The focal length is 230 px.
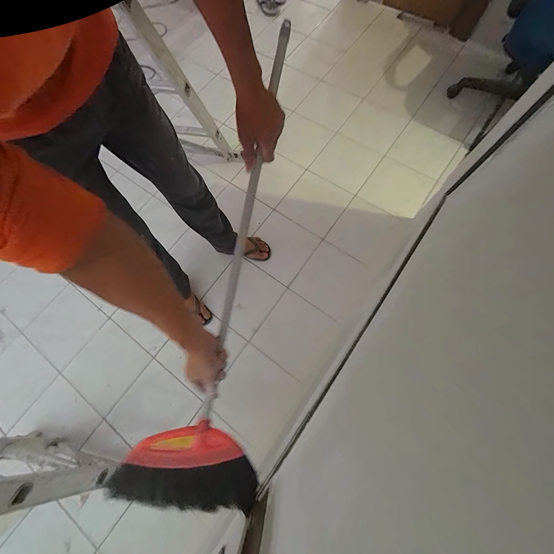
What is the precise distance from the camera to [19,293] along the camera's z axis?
1.149m

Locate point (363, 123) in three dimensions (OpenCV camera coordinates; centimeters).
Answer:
(55.2, -97.7, 148.7)

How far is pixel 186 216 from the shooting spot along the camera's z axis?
2.784 ft

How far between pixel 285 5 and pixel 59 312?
2.449m

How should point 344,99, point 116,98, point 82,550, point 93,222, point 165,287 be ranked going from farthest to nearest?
point 344,99 → point 82,550 → point 116,98 → point 165,287 → point 93,222

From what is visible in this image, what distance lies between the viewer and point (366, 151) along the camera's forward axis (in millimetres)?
1317

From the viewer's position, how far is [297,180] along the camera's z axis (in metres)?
1.289

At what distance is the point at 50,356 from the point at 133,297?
3.829 feet

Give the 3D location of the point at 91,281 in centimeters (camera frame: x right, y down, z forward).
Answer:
(-23.8, 0.6, 30.0)

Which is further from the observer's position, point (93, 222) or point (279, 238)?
point (279, 238)

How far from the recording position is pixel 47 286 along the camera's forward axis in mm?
1168

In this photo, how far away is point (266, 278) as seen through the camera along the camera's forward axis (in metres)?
1.137

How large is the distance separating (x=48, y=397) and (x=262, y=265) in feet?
3.568

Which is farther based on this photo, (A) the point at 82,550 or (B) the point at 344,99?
(B) the point at 344,99

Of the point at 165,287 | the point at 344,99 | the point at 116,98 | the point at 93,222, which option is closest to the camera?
the point at 93,222

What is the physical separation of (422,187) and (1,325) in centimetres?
220.2

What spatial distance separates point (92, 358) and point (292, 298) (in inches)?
38.30

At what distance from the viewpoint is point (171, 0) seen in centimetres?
152.5

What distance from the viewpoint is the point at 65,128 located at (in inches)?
16.64

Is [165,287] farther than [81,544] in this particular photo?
No

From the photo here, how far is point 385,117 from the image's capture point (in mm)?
1416

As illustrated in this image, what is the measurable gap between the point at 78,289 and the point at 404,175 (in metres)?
1.786

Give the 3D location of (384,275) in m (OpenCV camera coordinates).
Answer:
(0.507, -0.006, 1.102)
